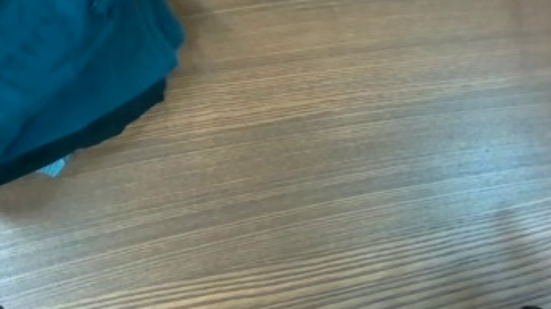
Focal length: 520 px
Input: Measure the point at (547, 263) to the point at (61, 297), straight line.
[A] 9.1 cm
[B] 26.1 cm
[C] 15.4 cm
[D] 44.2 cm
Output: D
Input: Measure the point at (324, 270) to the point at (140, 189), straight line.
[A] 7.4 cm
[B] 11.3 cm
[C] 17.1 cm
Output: C
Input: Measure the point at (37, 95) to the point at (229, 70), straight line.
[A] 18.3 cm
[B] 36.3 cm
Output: A
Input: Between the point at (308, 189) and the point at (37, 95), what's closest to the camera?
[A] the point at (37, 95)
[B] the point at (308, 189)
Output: A
